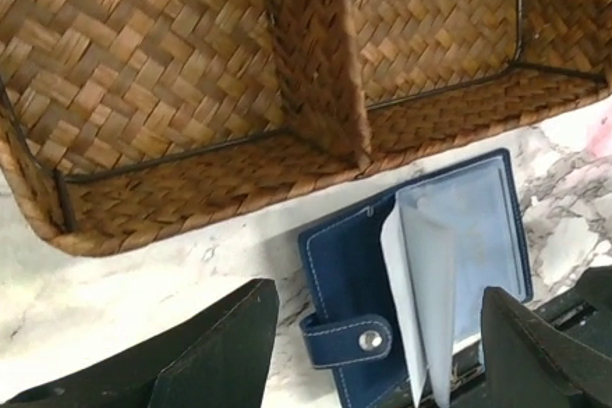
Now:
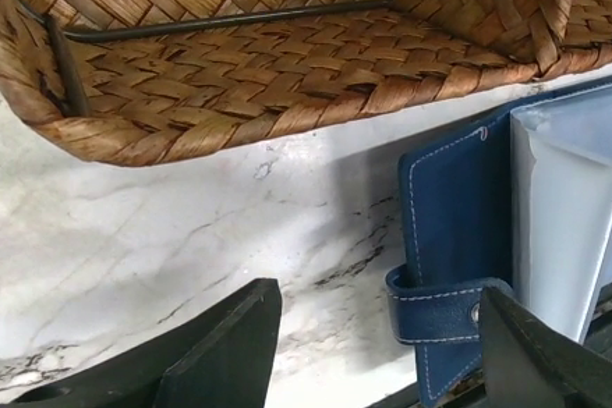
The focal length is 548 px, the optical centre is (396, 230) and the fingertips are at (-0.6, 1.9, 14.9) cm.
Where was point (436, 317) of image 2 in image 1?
[335, 346]
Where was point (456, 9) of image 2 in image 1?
[321, 134]
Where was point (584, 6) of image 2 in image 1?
[427, 115]
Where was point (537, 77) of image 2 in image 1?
[360, 176]
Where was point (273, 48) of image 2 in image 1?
[200, 173]
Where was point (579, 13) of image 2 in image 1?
[417, 122]
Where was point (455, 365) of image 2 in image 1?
[374, 390]
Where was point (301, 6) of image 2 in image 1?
[224, 141]
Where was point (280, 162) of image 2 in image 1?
[220, 247]
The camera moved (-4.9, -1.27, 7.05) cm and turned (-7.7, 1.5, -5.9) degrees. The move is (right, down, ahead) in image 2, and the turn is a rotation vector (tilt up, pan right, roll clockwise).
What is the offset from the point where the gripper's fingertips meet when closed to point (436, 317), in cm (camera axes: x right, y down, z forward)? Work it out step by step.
In image 1: (335, 346)
Lens distortion: small
Corrected for the turn = (335, 346) rotated by (7.7, -1.5, 5.9) degrees = (314, 264)
Parallax in x = 314 − 436 = -122 px
Pixels from centre = 314 − 396 = -82 px
Depth = (focal length × move right − pixels from centre × move ahead) ÷ parallax = (548 × (-4.9) − (-82) × 7.05) ÷ (-122) = (-2685.2 − (-578.1)) ÷ (-122) = -2107.1 ÷ (-122) = 17.3 cm
Right of the camera = (x − centre x) × depth ÷ focal length = (436 − 396) × 17.3 ÷ 548 = 1.3 cm
Down from the camera = (y − centre y) × depth ÷ focal length = (317 − 230) × 17.3 ÷ 548 = 2.7 cm
Offset = (right, down, depth) − fingertips = (1.3, 2.7, 17.3) − (-0.6, 1.9, 14.9) = (1.9, 0.8, 2.4) cm
Between the fingers? no
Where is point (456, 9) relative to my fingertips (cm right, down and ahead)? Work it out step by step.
In image 1: (321, 134)
Lens distortion: small
Corrected for the turn = (321, 134) rotated by (7.7, -1.5, 5.9) degrees = (318, 47)
Parallax in x = 318 − 456 = -138 px
Pixels from centre = 318 − 396 = -78 px
Depth = (focal length × move right − pixels from centre × move ahead) ÷ parallax = (548 × (-4.9) − (-78) × 7.05) ÷ (-138) = (-2685.2 − (-549.9)) ÷ (-138) = -2135.3 ÷ (-138) = 15.5 cm
Right of the camera = (x − centre x) × depth ÷ focal length = (456 − 396) × 15.5 ÷ 548 = 1.7 cm
Down from the camera = (y − centre y) × depth ÷ focal length = (9 − 230) × 15.5 ÷ 548 = -6.3 cm
Offset = (right, down, depth) − fingertips = (1.7, -6.3, 15.5) − (-0.6, 1.9, 14.9) = (2.3, -8.2, 0.6) cm
Between the fingers? no
